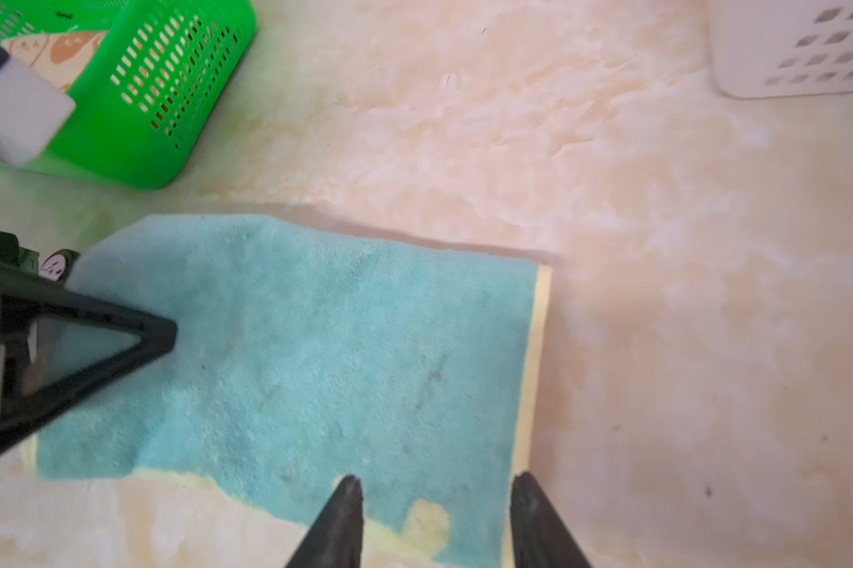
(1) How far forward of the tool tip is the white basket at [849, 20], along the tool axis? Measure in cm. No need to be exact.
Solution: 12 cm
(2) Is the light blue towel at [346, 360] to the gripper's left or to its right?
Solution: left
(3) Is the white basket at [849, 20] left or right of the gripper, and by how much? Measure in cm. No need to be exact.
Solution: right 17 cm
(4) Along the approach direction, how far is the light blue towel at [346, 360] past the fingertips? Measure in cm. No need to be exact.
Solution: 10 cm
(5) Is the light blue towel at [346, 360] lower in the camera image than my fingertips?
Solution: no
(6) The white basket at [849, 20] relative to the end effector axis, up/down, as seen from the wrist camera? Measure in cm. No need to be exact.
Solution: up 10 cm
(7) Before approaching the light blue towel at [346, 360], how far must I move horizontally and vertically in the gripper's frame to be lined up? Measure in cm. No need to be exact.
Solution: left 4 cm, then down 4 cm
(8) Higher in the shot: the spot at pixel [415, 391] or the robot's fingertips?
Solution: the spot at pixel [415, 391]
